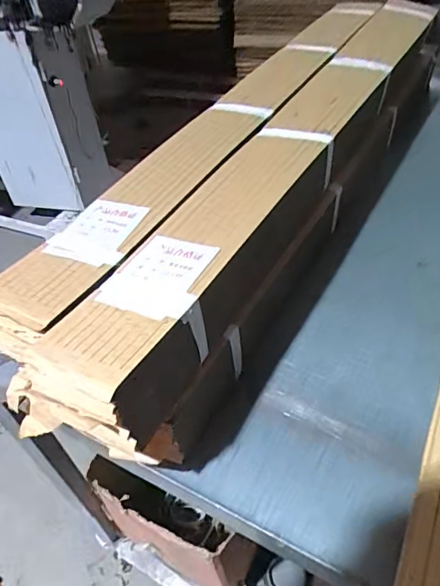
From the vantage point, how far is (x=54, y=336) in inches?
15.39

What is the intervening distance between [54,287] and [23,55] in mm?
1613

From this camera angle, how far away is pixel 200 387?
1.497 ft

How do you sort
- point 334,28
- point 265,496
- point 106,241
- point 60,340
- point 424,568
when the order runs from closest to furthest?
point 424,568
point 60,340
point 265,496
point 106,241
point 334,28

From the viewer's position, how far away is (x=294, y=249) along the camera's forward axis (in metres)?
0.592

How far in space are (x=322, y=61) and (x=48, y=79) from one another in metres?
1.303

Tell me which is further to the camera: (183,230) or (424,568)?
(183,230)

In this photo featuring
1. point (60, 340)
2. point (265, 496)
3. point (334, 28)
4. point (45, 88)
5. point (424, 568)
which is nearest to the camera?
point (424, 568)

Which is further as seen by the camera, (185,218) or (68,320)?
(185,218)

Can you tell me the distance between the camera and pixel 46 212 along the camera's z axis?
224.8cm

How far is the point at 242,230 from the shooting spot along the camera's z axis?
0.473 meters

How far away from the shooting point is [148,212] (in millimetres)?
527

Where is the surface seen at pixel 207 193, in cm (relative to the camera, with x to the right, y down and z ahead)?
(-1.5, -11.7, 54.8)

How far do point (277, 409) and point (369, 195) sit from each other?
433 mm

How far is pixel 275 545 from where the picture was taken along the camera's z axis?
1.403 feet

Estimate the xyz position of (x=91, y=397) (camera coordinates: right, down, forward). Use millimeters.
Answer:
(-100, 81, 351)

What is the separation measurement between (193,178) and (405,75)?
0.545 metres

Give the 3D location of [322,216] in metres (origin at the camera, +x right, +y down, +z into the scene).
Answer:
(0.136, -0.101, 0.624)

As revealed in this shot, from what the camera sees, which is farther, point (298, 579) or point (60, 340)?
point (298, 579)

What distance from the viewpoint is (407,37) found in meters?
0.915

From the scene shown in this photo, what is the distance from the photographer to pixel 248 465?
466 millimetres

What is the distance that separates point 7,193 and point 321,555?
2.323 metres

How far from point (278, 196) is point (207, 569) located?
0.868 metres
